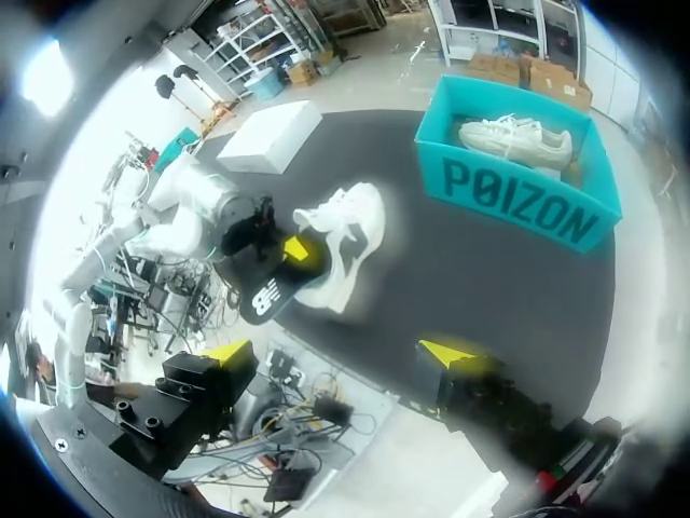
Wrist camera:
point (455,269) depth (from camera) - 382 millimetres
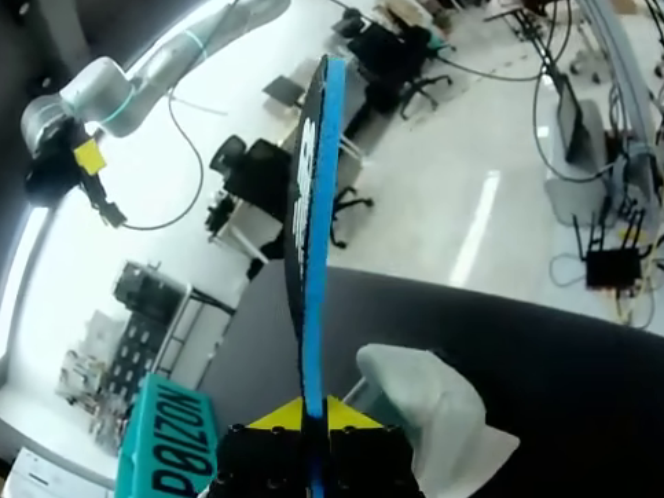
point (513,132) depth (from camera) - 1350 millimetres
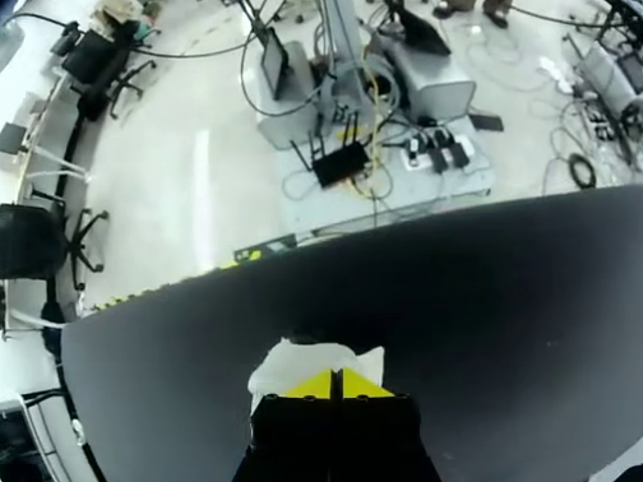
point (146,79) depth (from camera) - 1808 millimetres
